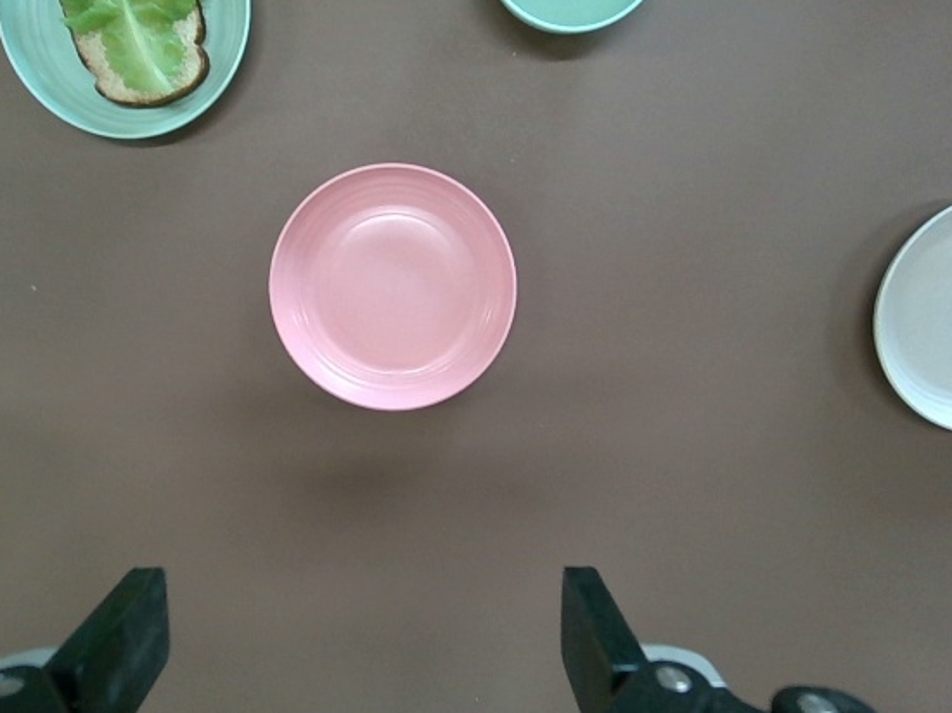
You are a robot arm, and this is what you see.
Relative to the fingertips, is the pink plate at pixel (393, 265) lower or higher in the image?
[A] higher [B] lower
A
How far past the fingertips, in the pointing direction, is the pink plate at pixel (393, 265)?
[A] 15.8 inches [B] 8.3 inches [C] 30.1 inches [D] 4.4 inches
A
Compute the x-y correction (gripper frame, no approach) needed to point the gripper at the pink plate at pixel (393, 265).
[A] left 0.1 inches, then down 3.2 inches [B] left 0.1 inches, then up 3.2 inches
B
